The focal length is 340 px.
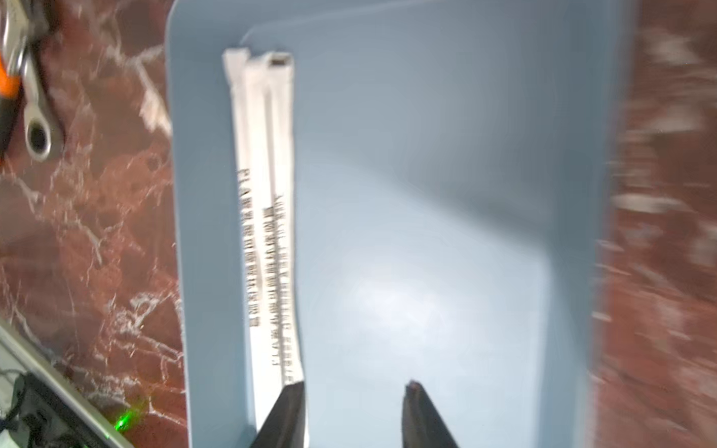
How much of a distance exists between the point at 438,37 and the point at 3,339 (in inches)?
18.04

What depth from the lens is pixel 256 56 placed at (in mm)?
186

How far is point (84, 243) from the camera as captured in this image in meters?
0.268

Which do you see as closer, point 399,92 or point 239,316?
point 399,92

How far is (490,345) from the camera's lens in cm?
16.8

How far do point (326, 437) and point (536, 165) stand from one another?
180mm

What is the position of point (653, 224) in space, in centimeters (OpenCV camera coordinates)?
(12.2, 0.0, 14.4)

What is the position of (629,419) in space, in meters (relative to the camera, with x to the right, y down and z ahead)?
(0.120, 0.080, 0.157)

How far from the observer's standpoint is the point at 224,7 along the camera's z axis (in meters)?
0.168

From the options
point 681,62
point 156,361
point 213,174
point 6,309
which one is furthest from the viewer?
point 6,309

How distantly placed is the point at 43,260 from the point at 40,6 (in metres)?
0.192

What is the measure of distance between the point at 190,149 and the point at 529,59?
0.581ft

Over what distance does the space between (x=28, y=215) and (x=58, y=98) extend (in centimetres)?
10.4

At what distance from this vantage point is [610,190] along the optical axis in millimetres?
146

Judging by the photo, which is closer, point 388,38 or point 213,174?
point 388,38

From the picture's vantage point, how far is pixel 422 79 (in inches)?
6.28

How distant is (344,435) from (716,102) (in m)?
0.226

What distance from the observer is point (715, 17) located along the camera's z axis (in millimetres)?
128

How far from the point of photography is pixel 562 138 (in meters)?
0.148

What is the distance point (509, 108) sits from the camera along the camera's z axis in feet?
0.494

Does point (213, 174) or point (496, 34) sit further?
point (213, 174)

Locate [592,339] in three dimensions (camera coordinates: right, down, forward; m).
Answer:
(0.104, 0.048, 0.157)

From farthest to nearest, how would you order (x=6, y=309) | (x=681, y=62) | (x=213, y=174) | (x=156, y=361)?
(x=6, y=309) > (x=156, y=361) > (x=213, y=174) > (x=681, y=62)
